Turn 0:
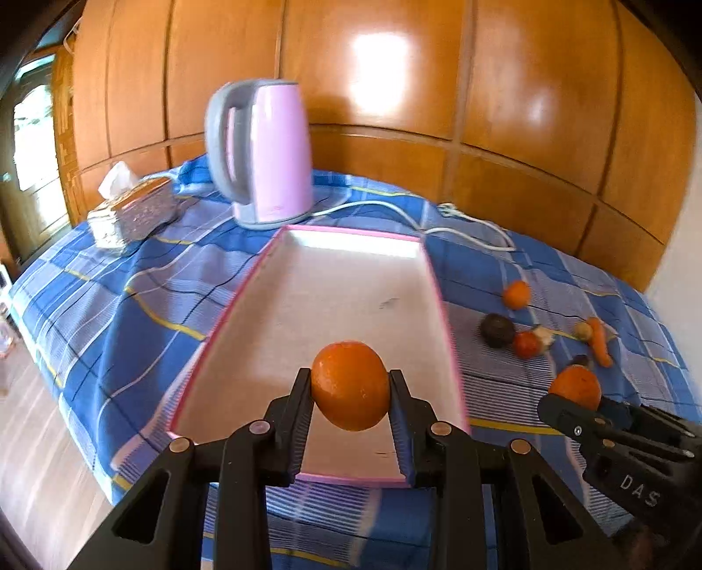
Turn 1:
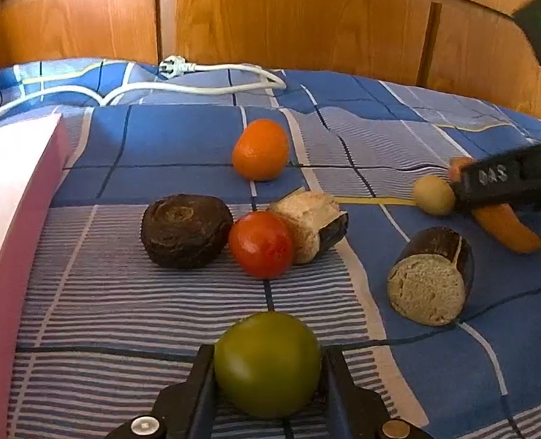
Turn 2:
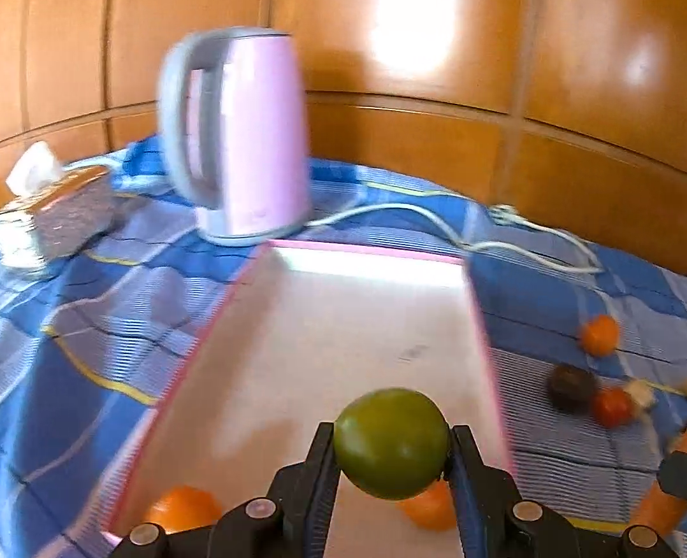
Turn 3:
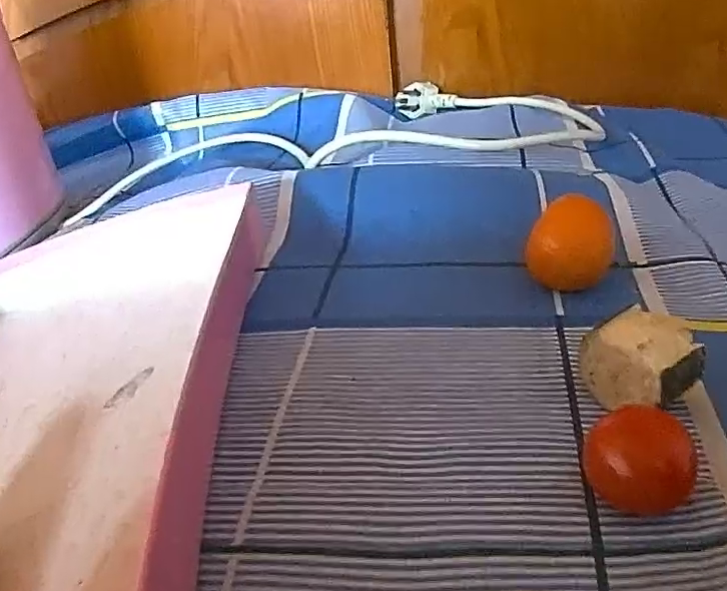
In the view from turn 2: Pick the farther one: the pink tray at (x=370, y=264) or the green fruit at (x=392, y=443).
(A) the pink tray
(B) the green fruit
(A) the pink tray
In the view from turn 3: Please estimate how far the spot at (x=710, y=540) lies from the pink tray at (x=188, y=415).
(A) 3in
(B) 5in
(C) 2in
(B) 5in
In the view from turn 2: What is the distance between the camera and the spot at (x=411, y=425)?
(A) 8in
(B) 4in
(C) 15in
(B) 4in
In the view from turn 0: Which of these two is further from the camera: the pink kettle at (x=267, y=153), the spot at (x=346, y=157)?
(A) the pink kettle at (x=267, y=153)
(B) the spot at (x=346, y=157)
(B) the spot at (x=346, y=157)
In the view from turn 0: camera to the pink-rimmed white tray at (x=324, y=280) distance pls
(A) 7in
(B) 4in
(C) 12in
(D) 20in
(C) 12in
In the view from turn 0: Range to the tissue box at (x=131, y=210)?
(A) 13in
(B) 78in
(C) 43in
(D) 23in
(A) 13in
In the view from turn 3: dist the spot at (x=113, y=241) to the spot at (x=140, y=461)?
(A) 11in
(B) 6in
(B) 6in
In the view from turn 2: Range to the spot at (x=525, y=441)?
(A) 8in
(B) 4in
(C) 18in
(A) 8in
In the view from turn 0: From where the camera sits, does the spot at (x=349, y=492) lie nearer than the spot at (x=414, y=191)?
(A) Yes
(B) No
(A) Yes
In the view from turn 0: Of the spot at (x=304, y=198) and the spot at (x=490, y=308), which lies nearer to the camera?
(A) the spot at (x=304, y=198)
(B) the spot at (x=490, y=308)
(B) the spot at (x=490, y=308)
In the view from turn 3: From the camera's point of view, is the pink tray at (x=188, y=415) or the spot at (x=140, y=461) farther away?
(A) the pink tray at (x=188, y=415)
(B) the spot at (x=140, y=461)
(B) the spot at (x=140, y=461)
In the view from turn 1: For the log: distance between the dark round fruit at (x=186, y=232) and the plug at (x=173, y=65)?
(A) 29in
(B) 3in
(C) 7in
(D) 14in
(D) 14in
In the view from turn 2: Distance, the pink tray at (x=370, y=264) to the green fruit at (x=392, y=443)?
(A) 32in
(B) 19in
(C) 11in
(C) 11in
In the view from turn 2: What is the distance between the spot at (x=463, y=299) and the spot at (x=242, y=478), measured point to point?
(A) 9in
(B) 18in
(A) 9in
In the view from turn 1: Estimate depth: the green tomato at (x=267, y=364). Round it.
4in
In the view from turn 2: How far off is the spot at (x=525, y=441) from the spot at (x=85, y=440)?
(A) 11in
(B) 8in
(A) 11in
